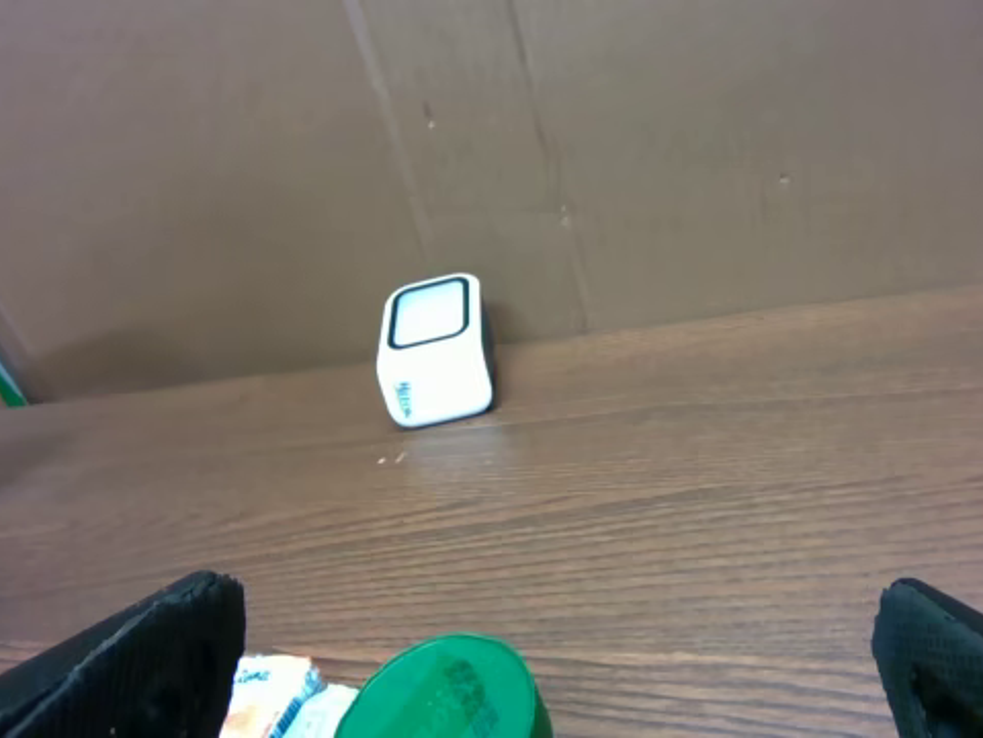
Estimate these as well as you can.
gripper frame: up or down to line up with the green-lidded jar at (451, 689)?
It's down.
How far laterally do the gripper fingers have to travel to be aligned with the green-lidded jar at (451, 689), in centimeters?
3.4 centimeters left, approximately.
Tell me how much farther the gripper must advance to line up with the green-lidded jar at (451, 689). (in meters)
0.070 meters more.
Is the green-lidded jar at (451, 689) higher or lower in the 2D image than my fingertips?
In the 2D image, the green-lidded jar at (451, 689) appears lower than the fingertips.
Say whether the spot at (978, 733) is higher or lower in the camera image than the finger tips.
The spot at (978, 733) is lower in the camera image.
